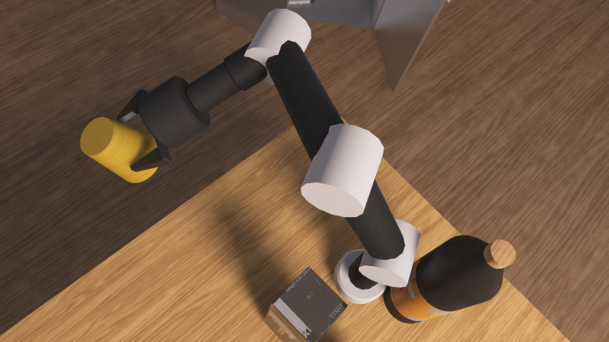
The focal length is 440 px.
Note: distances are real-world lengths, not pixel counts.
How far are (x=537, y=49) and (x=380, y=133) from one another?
103.8cm

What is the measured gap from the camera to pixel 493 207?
6.020 feet

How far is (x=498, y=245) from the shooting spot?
50.1 cm

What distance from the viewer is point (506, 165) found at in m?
1.931

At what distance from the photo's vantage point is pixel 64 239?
154.4 cm

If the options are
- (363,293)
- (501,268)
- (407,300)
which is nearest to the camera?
(501,268)

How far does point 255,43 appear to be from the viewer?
56.1 cm

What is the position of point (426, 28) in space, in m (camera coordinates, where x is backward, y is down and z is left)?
(-1.647, -0.533, -0.454)

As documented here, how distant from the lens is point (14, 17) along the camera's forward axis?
190.3cm

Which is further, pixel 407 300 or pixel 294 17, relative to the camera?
pixel 407 300

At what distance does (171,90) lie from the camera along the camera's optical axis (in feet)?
1.903

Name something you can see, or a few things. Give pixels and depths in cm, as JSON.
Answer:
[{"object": "bottle", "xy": [450, 279], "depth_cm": 54.7}, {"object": "cup", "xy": [117, 147], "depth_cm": 59.7}, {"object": "box", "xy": [304, 309], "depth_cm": 55.7}]

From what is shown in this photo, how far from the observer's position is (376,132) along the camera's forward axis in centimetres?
191.1

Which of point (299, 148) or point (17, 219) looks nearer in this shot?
point (299, 148)

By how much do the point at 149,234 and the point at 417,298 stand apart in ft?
1.486

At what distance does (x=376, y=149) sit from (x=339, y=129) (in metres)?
0.043

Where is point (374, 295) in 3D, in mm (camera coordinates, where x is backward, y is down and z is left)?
(-736, 207, -117)

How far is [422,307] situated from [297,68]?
0.389 metres
